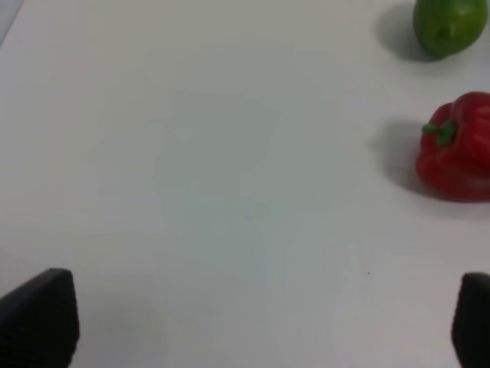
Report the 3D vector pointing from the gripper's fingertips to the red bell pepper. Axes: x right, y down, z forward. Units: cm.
[15.9, -5.0, 24.9]
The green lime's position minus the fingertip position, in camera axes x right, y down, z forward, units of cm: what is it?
[17.4, -17.3, 29.5]
